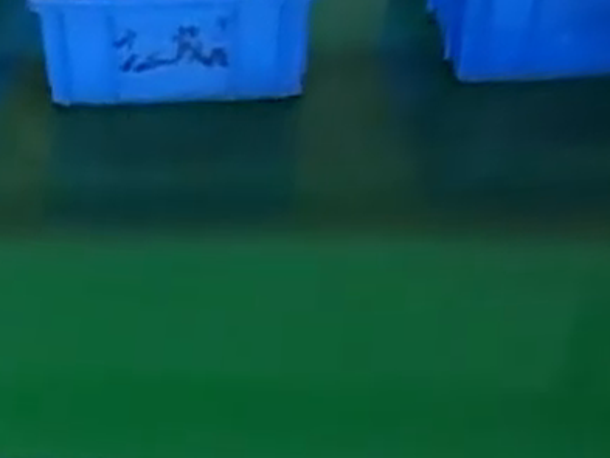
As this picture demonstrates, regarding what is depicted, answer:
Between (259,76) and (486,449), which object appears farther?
(486,449)

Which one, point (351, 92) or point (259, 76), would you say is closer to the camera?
point (259, 76)

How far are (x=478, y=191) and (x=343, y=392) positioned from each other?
130mm

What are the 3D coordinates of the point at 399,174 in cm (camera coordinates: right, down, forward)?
(4.8, -2.8, 63.0)

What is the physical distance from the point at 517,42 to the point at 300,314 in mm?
186

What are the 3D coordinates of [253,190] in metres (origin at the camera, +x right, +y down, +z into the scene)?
(-0.029, -0.021, 0.643)

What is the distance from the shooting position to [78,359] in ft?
2.145

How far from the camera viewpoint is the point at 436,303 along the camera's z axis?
24.85 inches

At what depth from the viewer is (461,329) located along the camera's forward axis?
2.056ft

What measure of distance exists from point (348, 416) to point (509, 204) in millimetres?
143

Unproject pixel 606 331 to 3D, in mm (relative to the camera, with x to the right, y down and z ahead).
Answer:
(142, 50, 594)

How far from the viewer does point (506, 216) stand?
24.19 inches

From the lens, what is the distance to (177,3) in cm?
54.0

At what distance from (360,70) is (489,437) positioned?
0.664 feet

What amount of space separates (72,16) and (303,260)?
0.195 meters

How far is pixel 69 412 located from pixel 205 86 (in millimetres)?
214

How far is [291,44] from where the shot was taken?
55.8 centimetres

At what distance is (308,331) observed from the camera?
0.652 metres

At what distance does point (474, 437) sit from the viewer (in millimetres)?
626

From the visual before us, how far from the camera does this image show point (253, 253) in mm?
651
